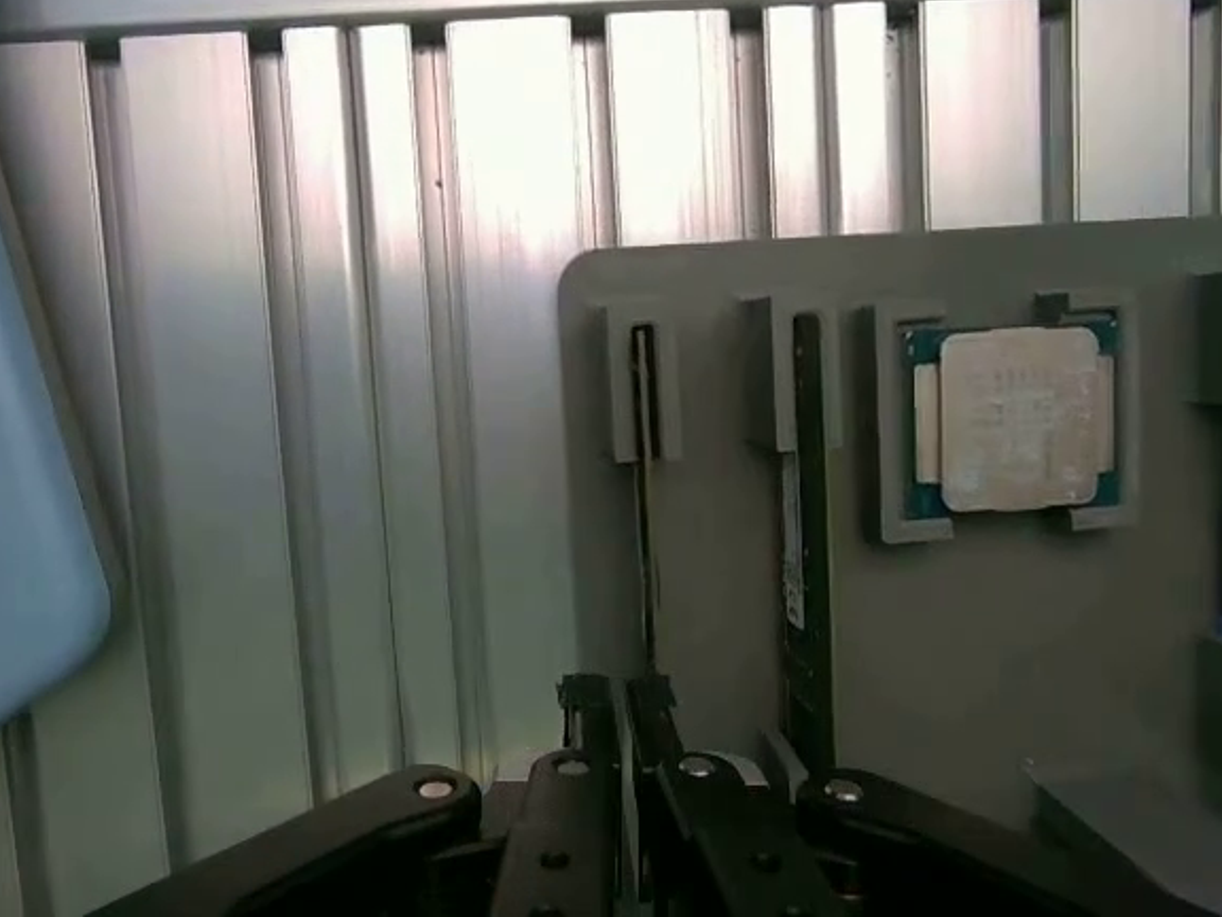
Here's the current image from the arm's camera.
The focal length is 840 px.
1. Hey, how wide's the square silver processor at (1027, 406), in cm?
Approximately 4.2 cm.
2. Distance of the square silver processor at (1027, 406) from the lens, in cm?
Approximately 19.6 cm.
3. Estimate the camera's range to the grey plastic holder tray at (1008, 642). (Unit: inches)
Approximately 8.5 in.
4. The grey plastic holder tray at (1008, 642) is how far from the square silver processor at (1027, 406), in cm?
Approximately 6.4 cm.
